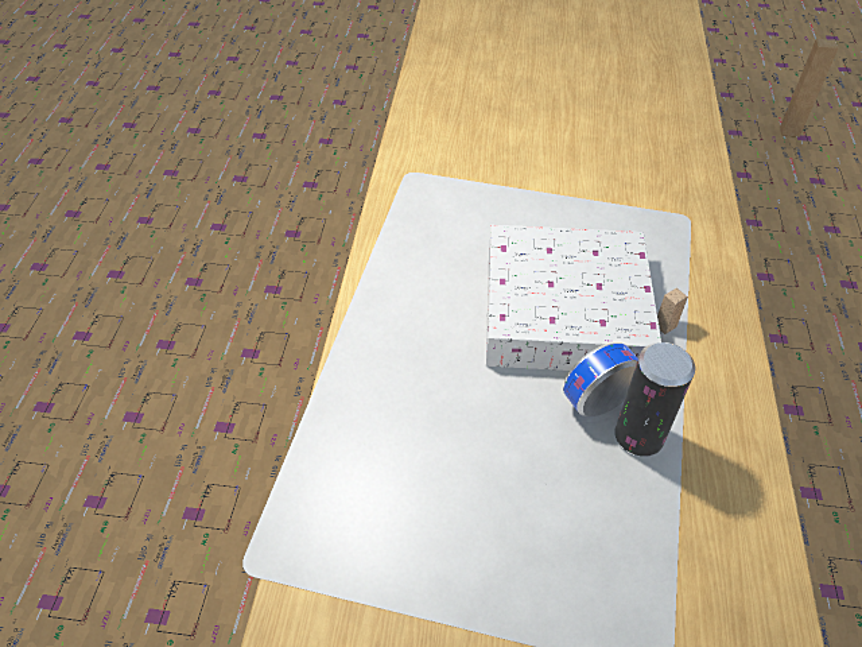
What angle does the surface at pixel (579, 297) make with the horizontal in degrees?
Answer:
0
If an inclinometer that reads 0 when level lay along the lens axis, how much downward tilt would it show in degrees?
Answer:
49
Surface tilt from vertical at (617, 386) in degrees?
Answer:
0
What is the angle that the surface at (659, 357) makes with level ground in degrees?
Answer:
0
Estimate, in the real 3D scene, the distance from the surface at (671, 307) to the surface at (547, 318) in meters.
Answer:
0.15
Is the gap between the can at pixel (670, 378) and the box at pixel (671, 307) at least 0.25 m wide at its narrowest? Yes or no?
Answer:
No
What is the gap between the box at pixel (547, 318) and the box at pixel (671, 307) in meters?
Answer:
0.01
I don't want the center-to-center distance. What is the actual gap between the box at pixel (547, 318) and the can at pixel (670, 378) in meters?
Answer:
0.06
